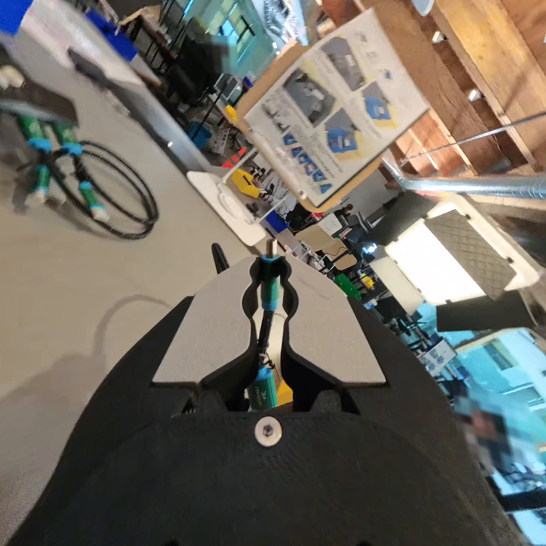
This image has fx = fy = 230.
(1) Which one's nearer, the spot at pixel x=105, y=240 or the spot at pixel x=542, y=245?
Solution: The spot at pixel x=105, y=240.
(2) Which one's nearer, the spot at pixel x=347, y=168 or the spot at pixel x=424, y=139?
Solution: The spot at pixel x=347, y=168.
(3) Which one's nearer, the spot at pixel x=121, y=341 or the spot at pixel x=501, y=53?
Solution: The spot at pixel x=121, y=341.
